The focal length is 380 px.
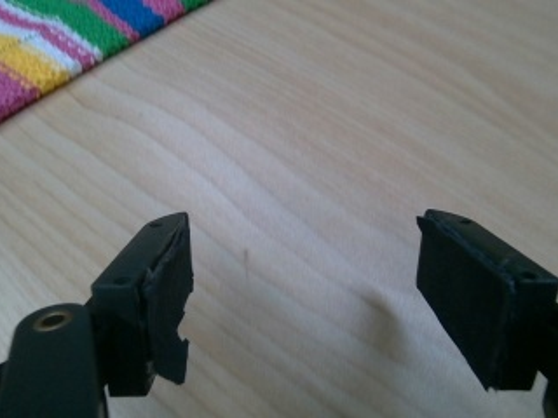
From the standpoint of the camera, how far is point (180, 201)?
135mm

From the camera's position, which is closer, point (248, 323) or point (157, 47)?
point (248, 323)

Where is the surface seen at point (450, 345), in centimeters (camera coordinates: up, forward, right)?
(-4.1, 11.4, 5.2)

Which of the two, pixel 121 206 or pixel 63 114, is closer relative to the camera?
pixel 121 206

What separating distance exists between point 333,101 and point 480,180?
2.58 inches

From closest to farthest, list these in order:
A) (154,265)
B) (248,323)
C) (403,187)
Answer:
(154,265) < (248,323) < (403,187)

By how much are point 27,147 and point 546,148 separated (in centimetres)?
20.5

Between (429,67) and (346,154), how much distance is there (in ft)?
0.216

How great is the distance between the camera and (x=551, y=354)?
6.4 cm

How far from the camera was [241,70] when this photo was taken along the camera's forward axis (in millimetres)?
169

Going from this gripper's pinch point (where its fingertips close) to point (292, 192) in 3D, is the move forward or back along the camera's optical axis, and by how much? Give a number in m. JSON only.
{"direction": "forward", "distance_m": 0.026}

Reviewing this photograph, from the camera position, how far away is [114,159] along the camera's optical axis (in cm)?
14.3

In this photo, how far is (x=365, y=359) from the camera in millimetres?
111

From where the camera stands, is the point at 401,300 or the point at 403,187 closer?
the point at 401,300

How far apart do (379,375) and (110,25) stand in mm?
184

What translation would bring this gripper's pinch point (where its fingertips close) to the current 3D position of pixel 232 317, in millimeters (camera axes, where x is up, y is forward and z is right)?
(-27, 3, -22)

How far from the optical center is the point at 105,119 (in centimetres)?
15.3

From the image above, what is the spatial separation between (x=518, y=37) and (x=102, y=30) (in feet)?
0.654

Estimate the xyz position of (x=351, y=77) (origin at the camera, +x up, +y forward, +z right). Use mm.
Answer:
(59, 168, 32)

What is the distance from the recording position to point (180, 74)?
16.7cm

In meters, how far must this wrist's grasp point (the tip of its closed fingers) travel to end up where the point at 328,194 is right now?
0.030

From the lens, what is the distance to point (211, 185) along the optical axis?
13.9 centimetres

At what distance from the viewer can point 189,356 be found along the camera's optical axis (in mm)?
110

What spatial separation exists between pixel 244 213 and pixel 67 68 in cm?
10.4

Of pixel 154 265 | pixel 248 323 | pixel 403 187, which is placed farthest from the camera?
pixel 403 187

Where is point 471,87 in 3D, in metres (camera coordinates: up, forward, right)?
(0.053, 0.167, 0.085)

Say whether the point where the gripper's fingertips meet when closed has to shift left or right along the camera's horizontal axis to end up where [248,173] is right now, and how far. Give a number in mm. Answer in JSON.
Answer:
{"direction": "left", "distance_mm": 19}
